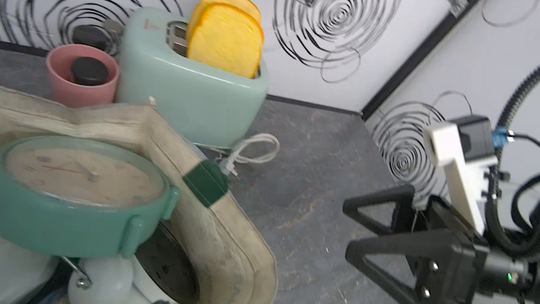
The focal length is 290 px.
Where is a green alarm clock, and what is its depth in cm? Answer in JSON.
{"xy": [76, 198], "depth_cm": 21.1}
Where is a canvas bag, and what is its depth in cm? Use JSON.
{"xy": [232, 262], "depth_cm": 31.2}
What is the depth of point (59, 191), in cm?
21.2
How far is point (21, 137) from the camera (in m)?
0.242
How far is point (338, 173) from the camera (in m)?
0.725
